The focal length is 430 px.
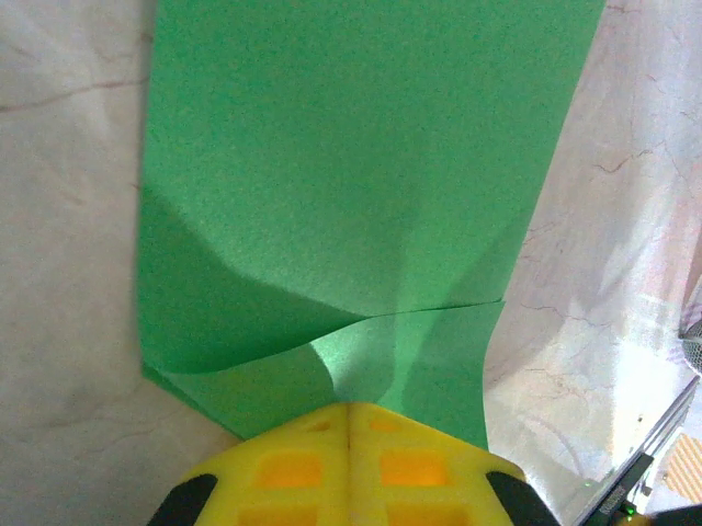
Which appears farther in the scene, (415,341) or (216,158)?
(415,341)

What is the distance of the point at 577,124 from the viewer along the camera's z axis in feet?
0.412

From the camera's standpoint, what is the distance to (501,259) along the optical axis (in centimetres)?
12.0

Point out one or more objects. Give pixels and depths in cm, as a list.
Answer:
- sheet (362, 164): 7.7 cm

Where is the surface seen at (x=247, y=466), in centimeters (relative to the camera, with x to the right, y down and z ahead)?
(-1.5, 3.1, 6.7)

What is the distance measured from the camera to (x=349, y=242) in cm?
8.1

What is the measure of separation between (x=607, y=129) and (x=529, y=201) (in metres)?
0.048

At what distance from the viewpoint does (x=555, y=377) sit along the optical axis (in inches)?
7.04

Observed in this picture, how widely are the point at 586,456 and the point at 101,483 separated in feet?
0.922

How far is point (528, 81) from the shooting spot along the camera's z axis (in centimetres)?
10.3

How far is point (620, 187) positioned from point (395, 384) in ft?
0.409

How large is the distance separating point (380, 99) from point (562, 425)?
19.6 cm

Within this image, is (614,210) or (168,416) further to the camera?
(614,210)

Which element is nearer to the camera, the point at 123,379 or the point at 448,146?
the point at 123,379

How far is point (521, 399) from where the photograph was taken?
0.161 metres

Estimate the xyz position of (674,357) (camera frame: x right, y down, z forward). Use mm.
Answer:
(282, 80, 365)

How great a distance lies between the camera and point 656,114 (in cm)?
16.5

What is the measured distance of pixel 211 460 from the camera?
6.8 centimetres
